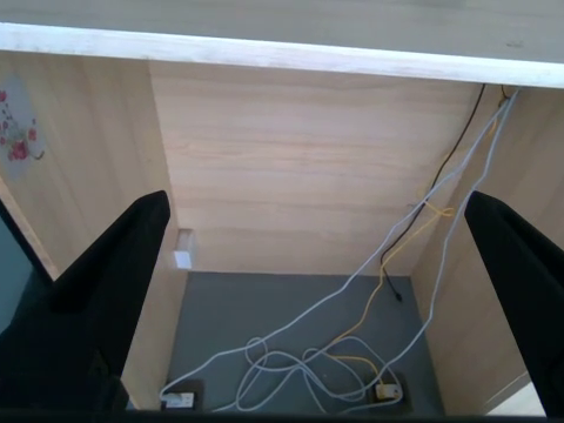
* **camera range to the spot at <385, 216> (centimeters):** 113
* **the spot at <167, 374>-the spot at <519, 385> closer to camera:** spot at <519, 385>
* **distance from camera to the spot at <545, 108> (centimeters):** 74
* **distance camera to the spot at <483, 289> (centimeters):** 92
* **camera-to-spot at <187, 133> distance (centimeters):** 92
* **the spot at <178, 341> camera range (centimeters):** 115
